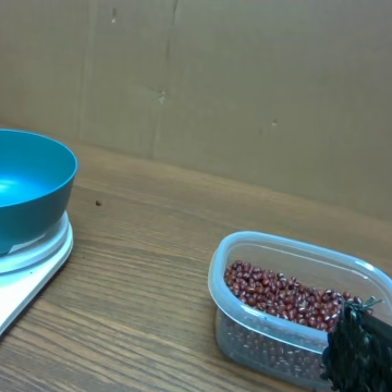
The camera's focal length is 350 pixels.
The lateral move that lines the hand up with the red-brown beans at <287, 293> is 10.9 cm right.
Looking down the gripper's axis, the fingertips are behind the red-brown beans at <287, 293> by 17.9 cm.
